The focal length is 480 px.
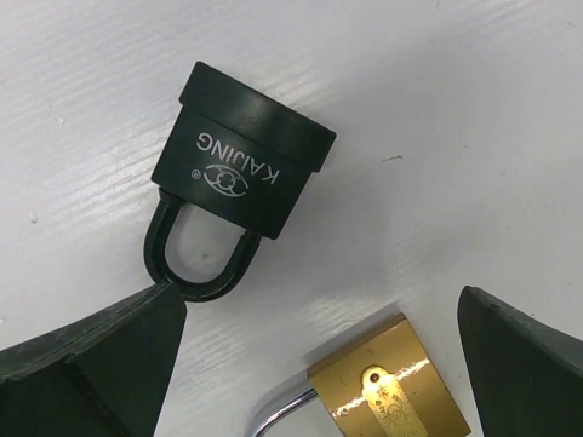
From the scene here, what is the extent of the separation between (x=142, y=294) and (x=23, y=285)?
10.2 cm

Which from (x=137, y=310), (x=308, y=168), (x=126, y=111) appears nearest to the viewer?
(x=137, y=310)

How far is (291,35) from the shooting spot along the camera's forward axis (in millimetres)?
194

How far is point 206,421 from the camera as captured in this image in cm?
21.7

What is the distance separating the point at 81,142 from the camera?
198 mm

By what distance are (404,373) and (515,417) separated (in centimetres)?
10.4

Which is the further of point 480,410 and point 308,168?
point 308,168

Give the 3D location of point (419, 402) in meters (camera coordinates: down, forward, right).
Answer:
(0.081, 0.200, 0.056)

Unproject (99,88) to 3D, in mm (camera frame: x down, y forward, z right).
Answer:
(-51, 196, -75)

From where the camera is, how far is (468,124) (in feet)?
0.659

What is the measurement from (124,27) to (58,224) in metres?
0.083

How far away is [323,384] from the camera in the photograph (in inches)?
7.88

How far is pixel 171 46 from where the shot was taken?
0.637 ft

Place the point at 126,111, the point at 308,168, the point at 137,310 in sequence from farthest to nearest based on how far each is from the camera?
1. the point at 126,111
2. the point at 308,168
3. the point at 137,310

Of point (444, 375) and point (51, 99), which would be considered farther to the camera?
point (444, 375)

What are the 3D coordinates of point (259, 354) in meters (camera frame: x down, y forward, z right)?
(0.061, 0.213, -0.014)

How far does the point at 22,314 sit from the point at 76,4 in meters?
0.127

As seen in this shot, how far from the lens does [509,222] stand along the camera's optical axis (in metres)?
0.207

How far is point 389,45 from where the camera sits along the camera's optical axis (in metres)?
0.196

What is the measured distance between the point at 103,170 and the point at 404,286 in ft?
0.448

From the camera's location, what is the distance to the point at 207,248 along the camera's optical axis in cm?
20.5

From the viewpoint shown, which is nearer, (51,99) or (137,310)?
(137,310)

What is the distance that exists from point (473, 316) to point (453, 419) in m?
0.099
